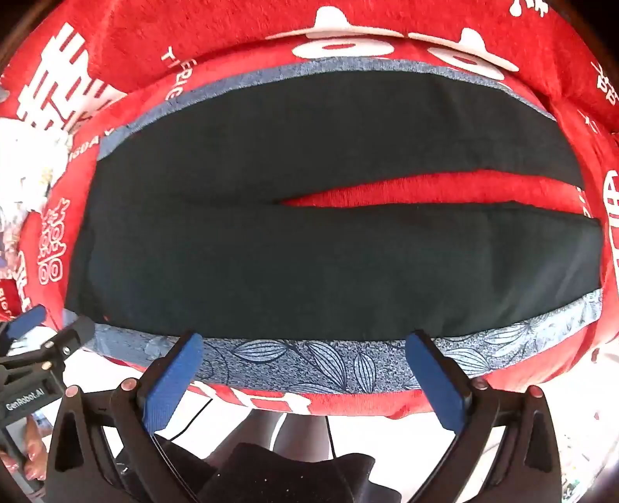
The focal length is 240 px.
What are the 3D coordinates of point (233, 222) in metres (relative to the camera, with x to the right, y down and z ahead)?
(-0.060, -0.023, 0.183)

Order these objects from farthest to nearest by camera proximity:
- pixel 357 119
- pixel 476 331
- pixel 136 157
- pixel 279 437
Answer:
pixel 279 437 > pixel 136 157 > pixel 357 119 > pixel 476 331

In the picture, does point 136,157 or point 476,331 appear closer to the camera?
point 476,331

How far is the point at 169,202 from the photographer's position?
21.1 centimetres

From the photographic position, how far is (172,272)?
19.3 cm

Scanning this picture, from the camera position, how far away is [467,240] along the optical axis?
0.154m

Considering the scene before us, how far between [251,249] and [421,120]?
196mm

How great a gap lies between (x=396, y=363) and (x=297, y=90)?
0.907ft

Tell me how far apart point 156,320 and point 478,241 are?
29.6 cm

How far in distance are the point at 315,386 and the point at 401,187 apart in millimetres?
183

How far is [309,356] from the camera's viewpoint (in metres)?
0.179

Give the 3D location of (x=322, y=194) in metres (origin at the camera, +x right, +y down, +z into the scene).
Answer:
(0.011, -0.047, 0.193)

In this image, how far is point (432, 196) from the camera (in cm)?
18.1

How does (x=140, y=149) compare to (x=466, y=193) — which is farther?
(x=140, y=149)

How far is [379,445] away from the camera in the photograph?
2.084ft

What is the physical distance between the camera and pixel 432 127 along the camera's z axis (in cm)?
18.3

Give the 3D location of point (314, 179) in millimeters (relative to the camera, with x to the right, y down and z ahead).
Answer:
(4, -59, 191)

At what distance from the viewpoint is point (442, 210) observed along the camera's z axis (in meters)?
0.165

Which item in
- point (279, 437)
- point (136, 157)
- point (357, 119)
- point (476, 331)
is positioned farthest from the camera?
point (279, 437)

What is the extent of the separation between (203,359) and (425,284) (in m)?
0.200

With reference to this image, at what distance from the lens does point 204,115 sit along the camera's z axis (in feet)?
0.737
